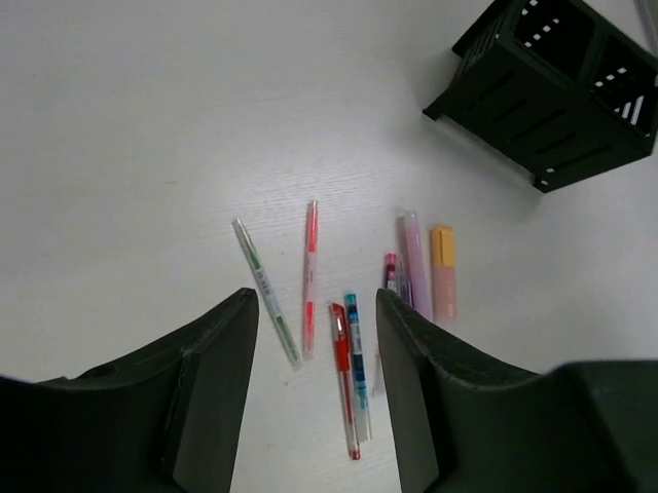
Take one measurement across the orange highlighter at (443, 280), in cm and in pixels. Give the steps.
Physical size ≈ 10.0 cm
Opposite edges: (441, 225), (445, 319)
Apparent size = √((445 − 441)² + (319 − 225)²) = 94 px
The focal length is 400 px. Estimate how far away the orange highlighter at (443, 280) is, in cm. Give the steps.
Depth = focal length × physical size / apparent size = 400 × 10.0 / 94 = 42.6 cm
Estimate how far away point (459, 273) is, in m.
0.443
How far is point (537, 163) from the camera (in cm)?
45.1
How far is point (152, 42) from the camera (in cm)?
38.3
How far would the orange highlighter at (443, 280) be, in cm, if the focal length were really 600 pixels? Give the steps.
Depth = focal length × physical size / apparent size = 600 × 10.0 / 94 = 63.8 cm
